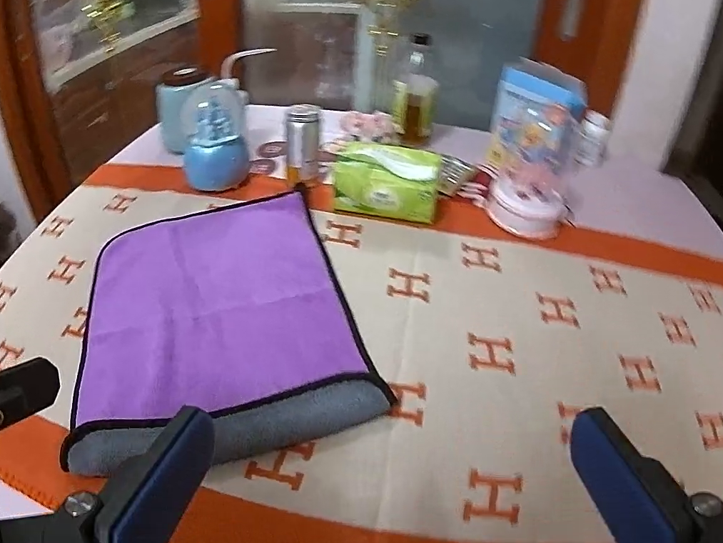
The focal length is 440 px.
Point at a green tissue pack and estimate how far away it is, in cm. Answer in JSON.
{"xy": [380, 180], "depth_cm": 53.8}
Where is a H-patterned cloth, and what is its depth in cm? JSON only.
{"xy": [444, 519], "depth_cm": 30.2}
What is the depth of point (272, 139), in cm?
72.9
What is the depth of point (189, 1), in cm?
74.8
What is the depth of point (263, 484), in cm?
30.8
